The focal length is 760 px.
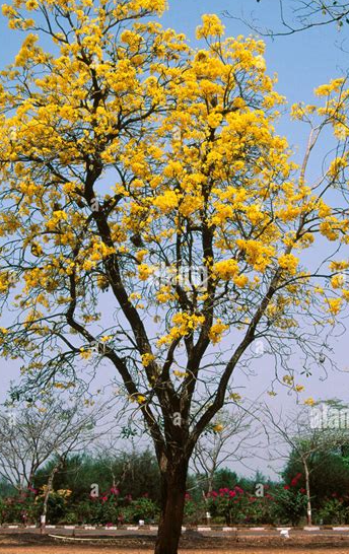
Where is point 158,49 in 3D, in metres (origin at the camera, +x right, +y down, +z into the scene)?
(-0.22, -3.20, 10.76)

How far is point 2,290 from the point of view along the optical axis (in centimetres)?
1056

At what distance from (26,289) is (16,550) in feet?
19.3

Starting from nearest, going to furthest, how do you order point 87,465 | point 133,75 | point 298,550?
point 133,75 < point 298,550 < point 87,465

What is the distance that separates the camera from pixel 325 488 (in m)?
19.7

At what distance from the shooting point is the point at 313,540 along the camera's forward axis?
50.6 feet

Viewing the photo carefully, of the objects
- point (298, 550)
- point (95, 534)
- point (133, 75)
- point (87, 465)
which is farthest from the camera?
point (87, 465)

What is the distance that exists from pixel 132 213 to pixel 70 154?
1167 millimetres

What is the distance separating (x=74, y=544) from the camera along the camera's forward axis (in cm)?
1499

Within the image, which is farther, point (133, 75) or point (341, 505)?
point (341, 505)

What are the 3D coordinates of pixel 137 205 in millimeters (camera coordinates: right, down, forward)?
(-488, -942, 10016)

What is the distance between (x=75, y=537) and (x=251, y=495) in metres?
4.80

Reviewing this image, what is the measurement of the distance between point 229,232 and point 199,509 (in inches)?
428

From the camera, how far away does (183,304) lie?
9.89 m

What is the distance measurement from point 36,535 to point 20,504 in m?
3.41

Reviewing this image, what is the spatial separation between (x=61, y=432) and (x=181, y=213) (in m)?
9.37

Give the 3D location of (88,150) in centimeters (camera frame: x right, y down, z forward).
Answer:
(-116, -171, 1033)

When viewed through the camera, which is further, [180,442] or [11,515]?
[11,515]

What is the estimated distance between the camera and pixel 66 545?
48.4 ft

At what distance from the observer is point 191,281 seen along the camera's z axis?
9.84m

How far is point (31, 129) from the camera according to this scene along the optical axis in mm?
10055

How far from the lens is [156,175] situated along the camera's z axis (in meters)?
10.1

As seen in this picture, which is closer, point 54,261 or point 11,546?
point 54,261
